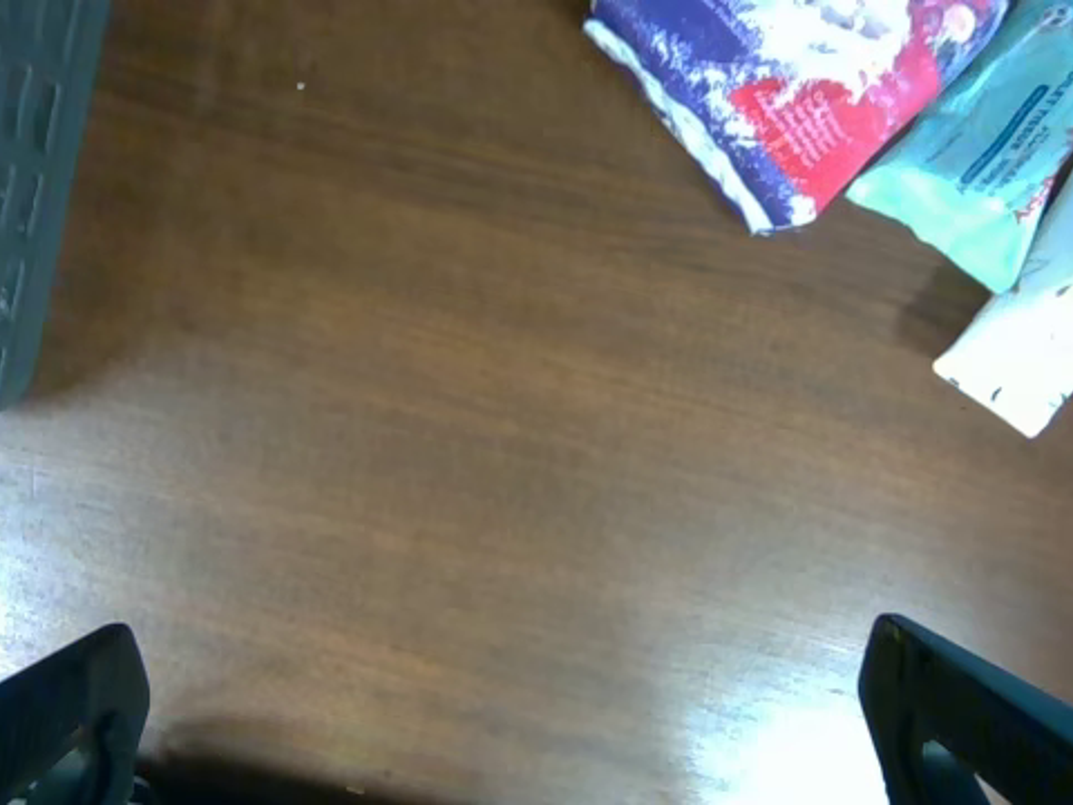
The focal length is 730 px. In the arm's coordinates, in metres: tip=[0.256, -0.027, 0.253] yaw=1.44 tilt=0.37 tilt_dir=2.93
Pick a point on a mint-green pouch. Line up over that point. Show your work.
Mint-green pouch: pixel (1071, 70)
Where the gripper would land: (490, 428)
Error right in the image ~ 0.246 m
Error up in the image ~ 0.159 m
Image right, in the arm's axes = (cos(yaw), sin(yaw)) = (cos(1.44), sin(1.44)) = (0.130, 0.991)
Image up, in the arm's axes = (-sin(yaw), cos(yaw)) = (-0.991, 0.130)
Move = error right * image right + error up * image up = 0.246 * (0.130, 0.991) + 0.159 * (-0.991, 0.130) = (-0.126, 0.264) m
New position = tip + move = (0.256, -0.027) + (-0.126, 0.264) = (0.130, 0.237) m
Distance to move = sqrt((-0.126)**2 + 0.264**2) = 0.293 m
Lined up before the move (within 0.02 m)? 0.293 >= 0.02, so no
